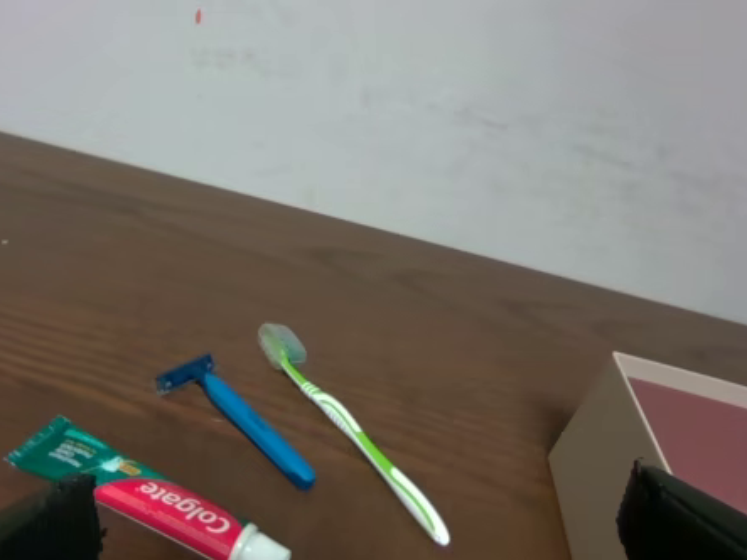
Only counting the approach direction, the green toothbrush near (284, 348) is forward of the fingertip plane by 26.0 cm.
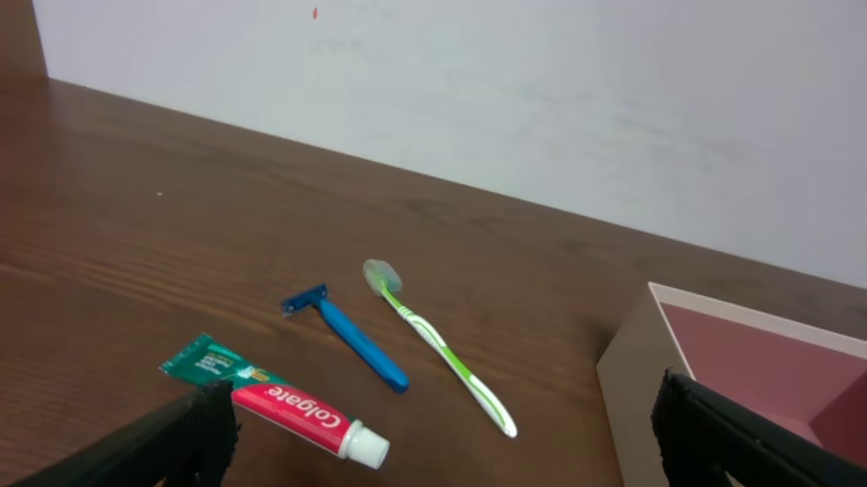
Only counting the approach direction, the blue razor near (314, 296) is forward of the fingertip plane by 22.2 cm.
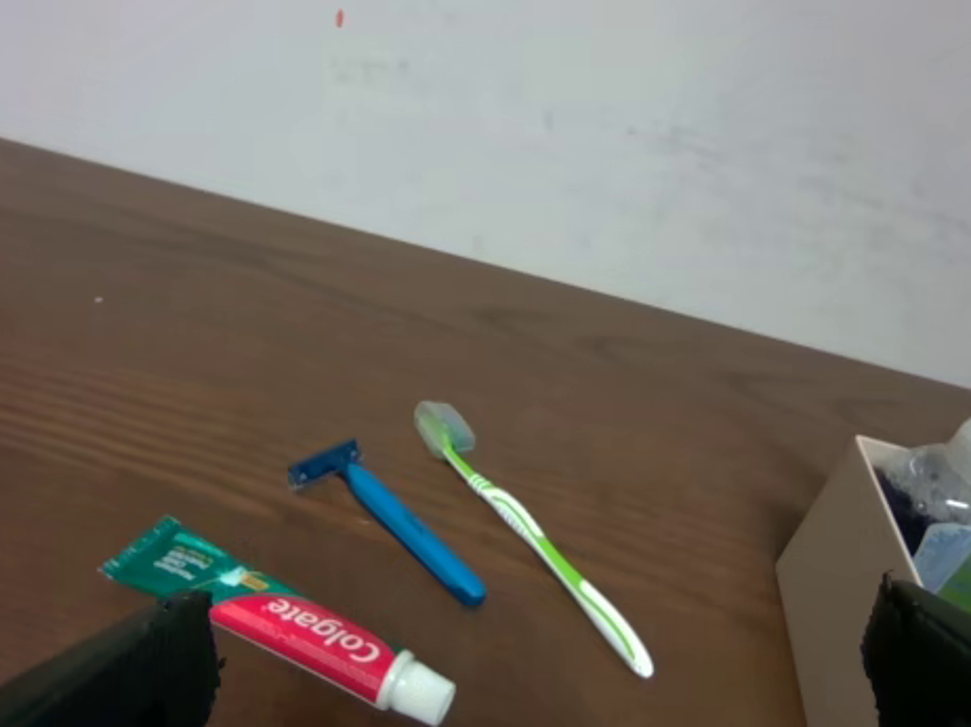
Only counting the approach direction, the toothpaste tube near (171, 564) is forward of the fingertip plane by 14.2 cm.
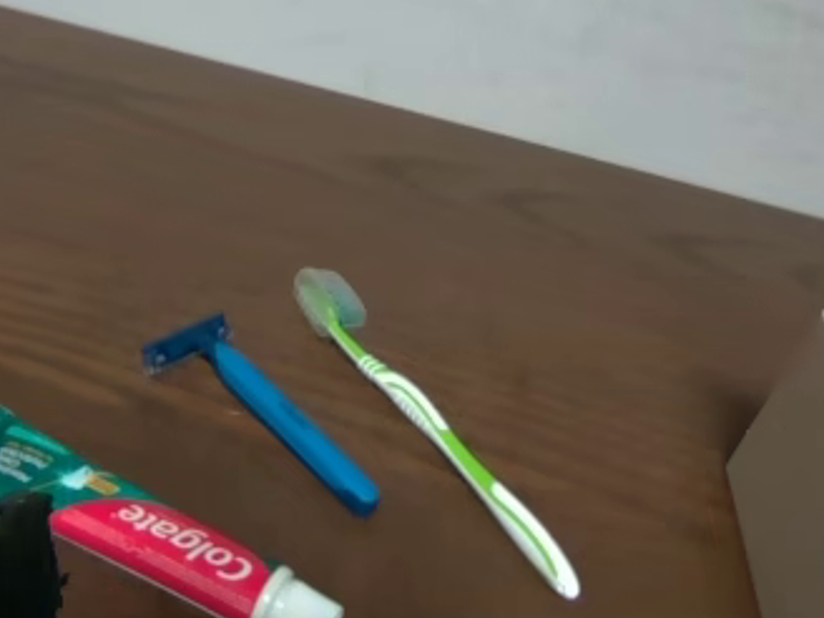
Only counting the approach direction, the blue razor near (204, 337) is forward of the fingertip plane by 22.2 cm.
